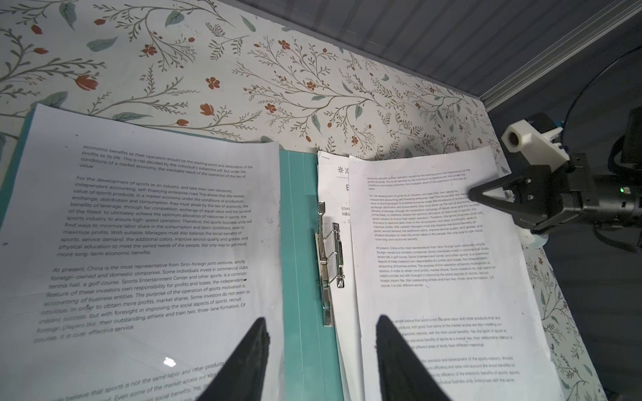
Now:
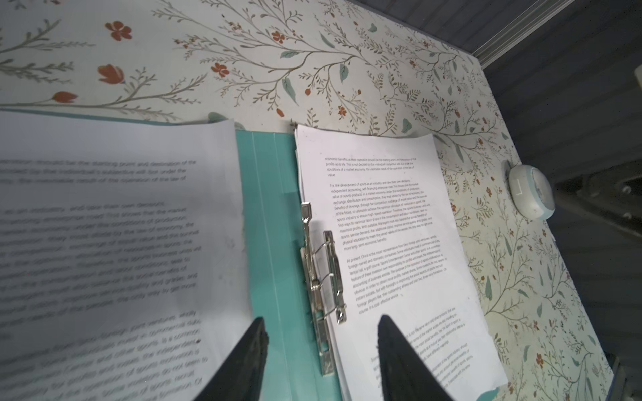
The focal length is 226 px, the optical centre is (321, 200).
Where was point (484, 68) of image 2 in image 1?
[489, 110]
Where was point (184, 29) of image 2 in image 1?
[250, 81]
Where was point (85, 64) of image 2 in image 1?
[193, 103]
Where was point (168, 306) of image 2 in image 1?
[228, 255]
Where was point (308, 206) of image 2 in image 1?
[323, 204]
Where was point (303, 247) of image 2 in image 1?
[317, 233]
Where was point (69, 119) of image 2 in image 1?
[184, 135]
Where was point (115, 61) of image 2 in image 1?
[209, 101]
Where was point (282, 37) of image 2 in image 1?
[314, 85]
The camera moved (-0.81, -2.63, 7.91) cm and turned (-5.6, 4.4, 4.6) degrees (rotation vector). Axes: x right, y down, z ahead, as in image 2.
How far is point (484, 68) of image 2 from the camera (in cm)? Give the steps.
Same point in image 1: (489, 110)
Lens distortion: small, but non-square pixels can throw off triangulation
Depth ≈ 63.6 cm
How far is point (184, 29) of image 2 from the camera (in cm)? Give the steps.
Same point in image 1: (250, 81)
Lens distortion: small, but non-square pixels can throw off triangulation
Depth ≈ 20.6 cm
